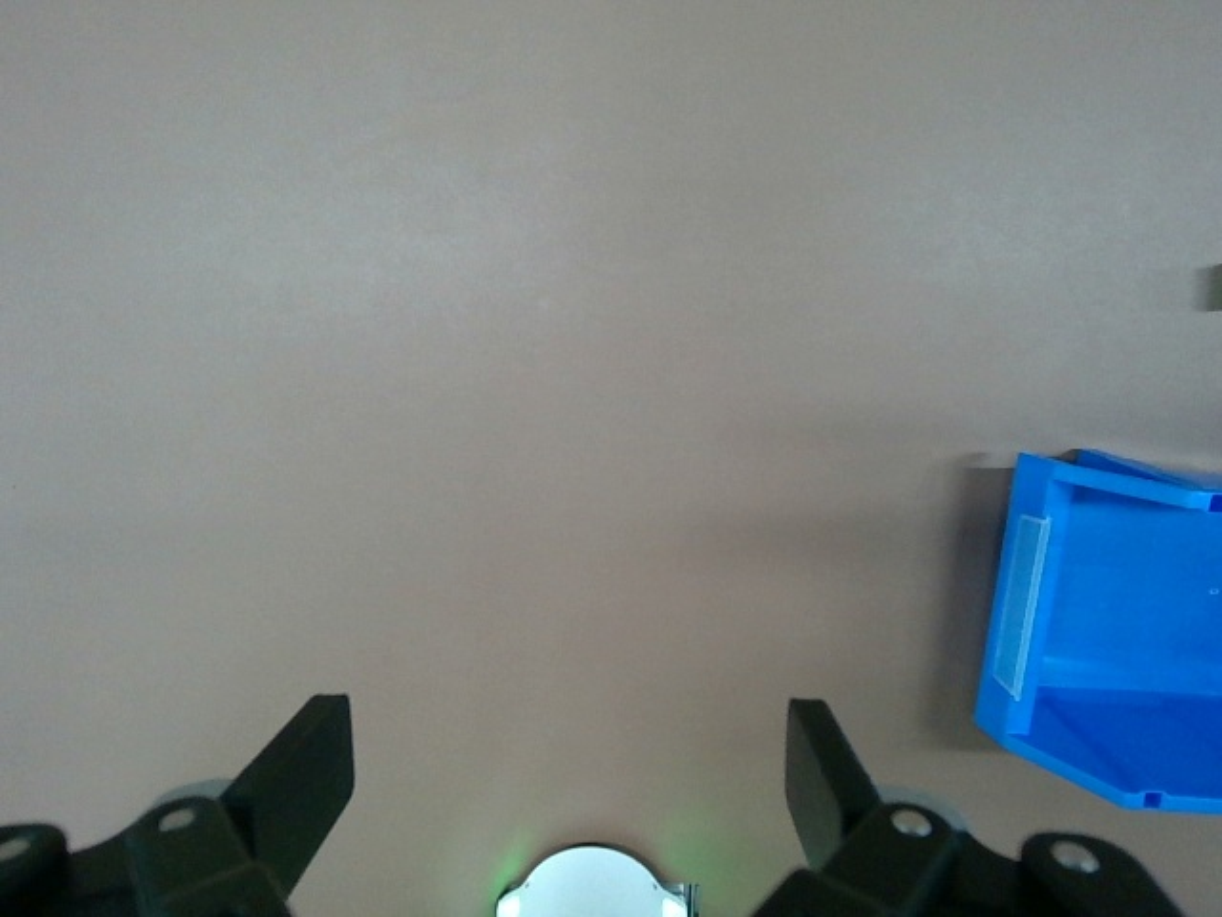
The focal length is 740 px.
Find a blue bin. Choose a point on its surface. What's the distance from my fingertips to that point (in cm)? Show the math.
Where the fingertips would meet: pixel (570, 746), depth ≈ 16.4 cm
Blue bin: pixel (1100, 679), depth ≈ 66.3 cm
Forward = object depth - fingertip depth = 66.3 - 16.4 = 49.9 cm
Right of the fingertips ≈ 44.8 cm
Down from the fingertips ≈ 13.0 cm
Distance = sqrt(forward^2 + right^2 + down^2) = sqrt(49.9^2 + 44.8^2 + 13.0^2) = 68.3 cm
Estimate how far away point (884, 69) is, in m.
0.565
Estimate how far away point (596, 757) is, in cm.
69.4
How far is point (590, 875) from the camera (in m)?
0.720
